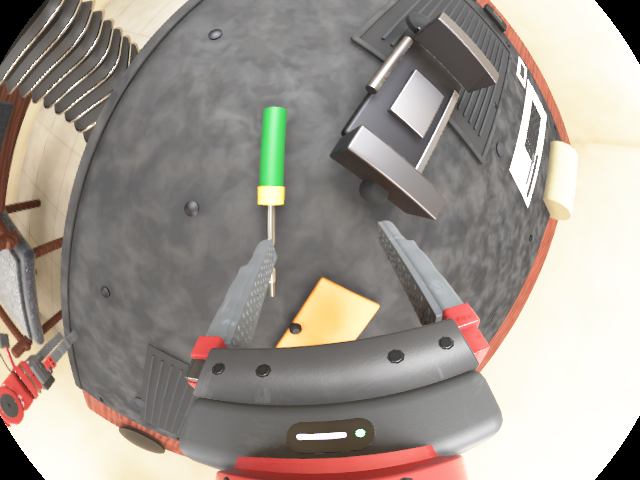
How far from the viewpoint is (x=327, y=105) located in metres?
0.247

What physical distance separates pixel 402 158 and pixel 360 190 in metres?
0.064

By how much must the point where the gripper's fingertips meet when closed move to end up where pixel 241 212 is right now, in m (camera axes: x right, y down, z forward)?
(-0.101, -0.034, 0.089)

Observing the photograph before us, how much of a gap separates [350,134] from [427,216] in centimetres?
11.4

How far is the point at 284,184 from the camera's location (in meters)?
0.261

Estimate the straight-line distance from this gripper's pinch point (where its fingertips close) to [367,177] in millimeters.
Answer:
91

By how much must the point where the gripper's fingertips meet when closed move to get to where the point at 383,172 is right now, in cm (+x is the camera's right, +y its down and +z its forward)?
(5.1, -5.9, 1.2)

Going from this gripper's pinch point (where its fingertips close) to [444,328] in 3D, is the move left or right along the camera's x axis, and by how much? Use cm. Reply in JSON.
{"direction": "right", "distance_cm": 3.3}

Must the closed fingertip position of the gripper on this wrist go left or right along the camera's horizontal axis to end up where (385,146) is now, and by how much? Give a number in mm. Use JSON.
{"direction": "right", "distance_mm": 53}

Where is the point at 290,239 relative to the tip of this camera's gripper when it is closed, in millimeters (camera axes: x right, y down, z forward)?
(-42, -1, 110)

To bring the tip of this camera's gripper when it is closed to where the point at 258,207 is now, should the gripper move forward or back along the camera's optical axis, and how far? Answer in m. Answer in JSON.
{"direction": "forward", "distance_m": 0.092}

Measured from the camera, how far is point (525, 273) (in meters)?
0.456

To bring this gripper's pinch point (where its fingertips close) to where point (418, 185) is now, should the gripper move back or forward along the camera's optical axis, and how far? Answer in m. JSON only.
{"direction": "forward", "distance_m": 0.022}

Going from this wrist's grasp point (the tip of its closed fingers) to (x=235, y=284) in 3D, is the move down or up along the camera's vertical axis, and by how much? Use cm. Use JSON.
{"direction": "down", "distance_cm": 2.5}

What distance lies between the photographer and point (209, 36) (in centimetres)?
18.0

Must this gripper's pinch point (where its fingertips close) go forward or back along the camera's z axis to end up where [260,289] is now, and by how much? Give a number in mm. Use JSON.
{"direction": "back", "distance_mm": 44}

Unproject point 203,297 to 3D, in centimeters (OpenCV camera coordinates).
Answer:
(-16.2, 8.0, 27.0)

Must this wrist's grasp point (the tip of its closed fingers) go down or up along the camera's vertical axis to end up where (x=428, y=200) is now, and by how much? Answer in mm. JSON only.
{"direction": "up", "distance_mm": 39}

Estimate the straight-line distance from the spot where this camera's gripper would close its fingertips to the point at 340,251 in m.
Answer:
0.132

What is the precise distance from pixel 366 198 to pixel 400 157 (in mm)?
61
